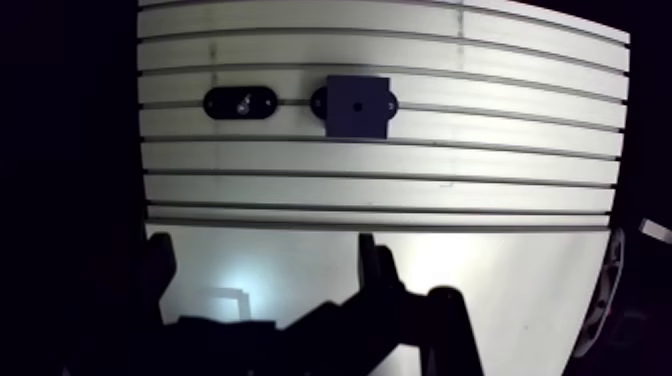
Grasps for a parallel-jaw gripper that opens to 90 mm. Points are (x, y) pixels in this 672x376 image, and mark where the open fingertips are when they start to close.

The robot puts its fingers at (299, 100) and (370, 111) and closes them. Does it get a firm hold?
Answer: No

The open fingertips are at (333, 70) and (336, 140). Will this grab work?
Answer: Yes

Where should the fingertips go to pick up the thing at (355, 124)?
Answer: [[320, 105], [392, 106]]

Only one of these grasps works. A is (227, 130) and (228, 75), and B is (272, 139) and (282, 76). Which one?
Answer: A

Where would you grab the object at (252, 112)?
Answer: [[239, 124], [240, 79]]

